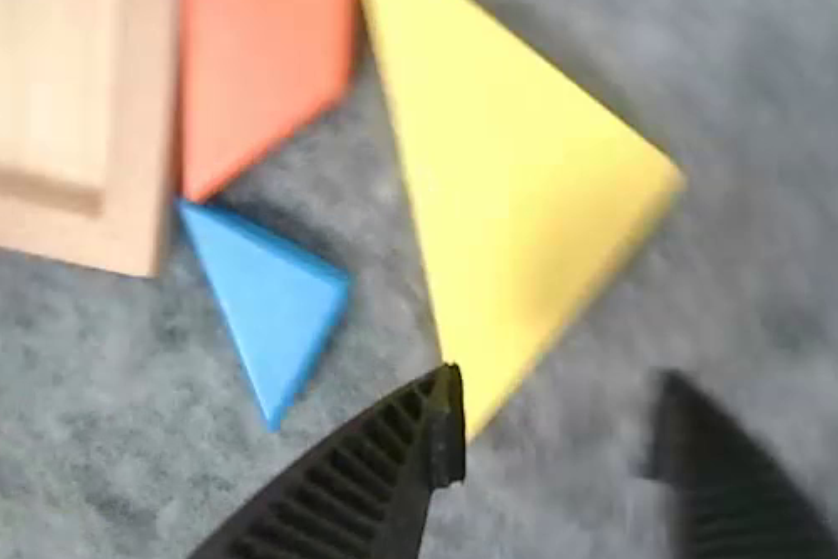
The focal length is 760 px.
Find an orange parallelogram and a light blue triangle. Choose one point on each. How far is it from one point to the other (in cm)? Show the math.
Orange parallelogram: at (266, 20), depth ≈ 13.1 cm
Light blue triangle: at (276, 297), depth ≈ 14.6 cm
Gap in the image plane ≈ 4.8 cm
Depth gap = 14.6 - 13.1 = 1.5 cm
Straight-line distance = √(gap in the image plane² + depth gap²) = √(4.8² + 1.5²) = 5.0 cm
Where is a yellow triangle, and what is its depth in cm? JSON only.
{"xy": [509, 190], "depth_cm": 14.7}
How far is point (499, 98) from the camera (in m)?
0.142
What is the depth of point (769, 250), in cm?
15.6
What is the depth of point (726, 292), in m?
0.159
